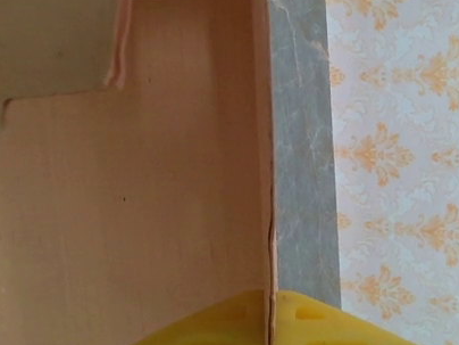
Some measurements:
Is the box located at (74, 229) sitting left or right of the fingertips?
[A] left [B] right
[A]

Would the hand remain short of the box following a 0.51 inches forward move along its axis?
[A] No [B] Yes
[B]

